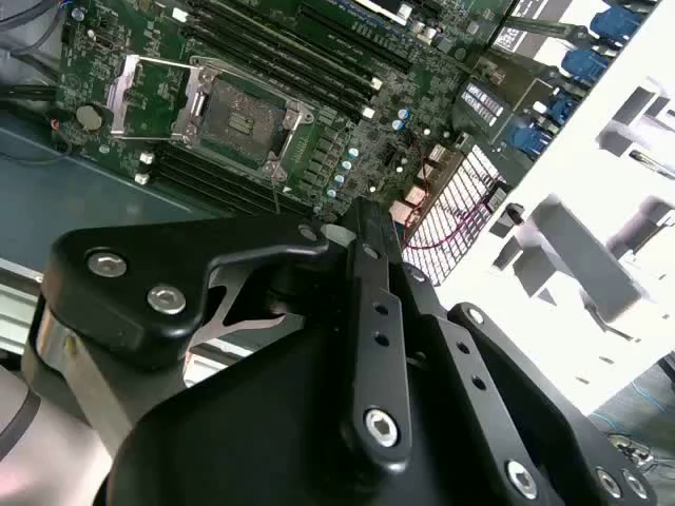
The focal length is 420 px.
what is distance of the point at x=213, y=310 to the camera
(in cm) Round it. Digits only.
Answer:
10
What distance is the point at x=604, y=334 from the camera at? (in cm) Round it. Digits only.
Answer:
47
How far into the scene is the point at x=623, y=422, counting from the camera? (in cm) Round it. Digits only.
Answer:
179
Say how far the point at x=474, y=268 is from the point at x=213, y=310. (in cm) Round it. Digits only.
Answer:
17
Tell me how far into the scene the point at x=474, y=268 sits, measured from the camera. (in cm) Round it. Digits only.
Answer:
23
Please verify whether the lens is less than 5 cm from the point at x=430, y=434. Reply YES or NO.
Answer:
NO
